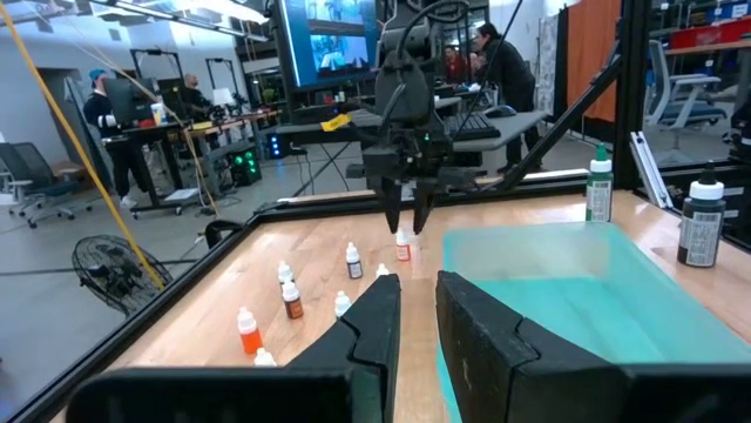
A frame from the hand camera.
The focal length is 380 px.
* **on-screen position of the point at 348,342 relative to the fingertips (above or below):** below
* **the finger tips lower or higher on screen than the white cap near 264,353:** higher
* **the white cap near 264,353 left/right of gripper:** left
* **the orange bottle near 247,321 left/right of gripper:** left
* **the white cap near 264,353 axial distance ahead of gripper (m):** 0.214
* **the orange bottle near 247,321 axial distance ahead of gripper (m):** 0.229
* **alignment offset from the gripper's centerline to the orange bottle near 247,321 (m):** 0.145 to the left, then 0.177 down
